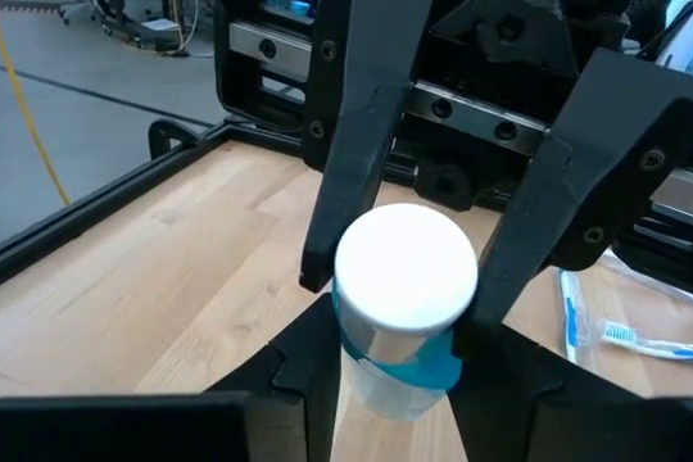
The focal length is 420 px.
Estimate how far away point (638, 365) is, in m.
0.36
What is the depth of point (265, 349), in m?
0.07
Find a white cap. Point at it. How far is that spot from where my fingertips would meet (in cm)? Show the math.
Where the fingertips would meet: at (388, 308), depth ≈ 11.0 cm
White cap: at (404, 256), depth ≈ 6.9 cm
Forward = object depth − fingertip depth = 6.9 − 11.0 = -4.1 cm
Right of the fingertips ≈ -0.1 cm
Down from the fingertips ≈ -1.6 cm
Total distance = √(forward² + right² + down²) = √((-4.1)² + (-0.1)² + (-1.6)²) = 4.4 cm
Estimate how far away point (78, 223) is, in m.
0.40
